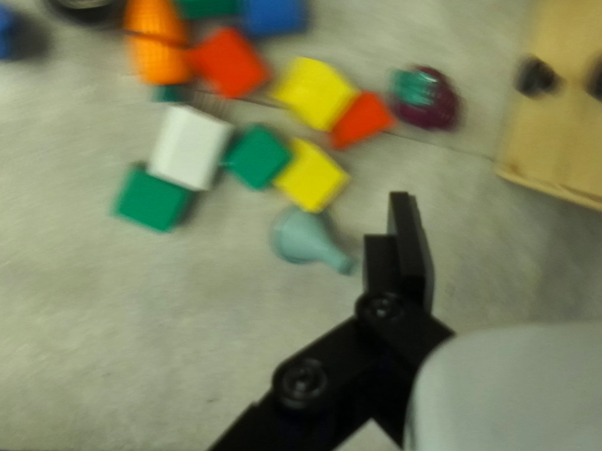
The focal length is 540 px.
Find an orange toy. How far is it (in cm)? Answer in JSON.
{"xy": [230, 65], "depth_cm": 36.5}
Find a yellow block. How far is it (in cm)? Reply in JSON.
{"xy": [313, 178], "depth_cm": 40.4}
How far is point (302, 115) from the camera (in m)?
0.388
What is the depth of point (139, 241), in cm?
40.6
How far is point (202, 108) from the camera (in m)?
0.398
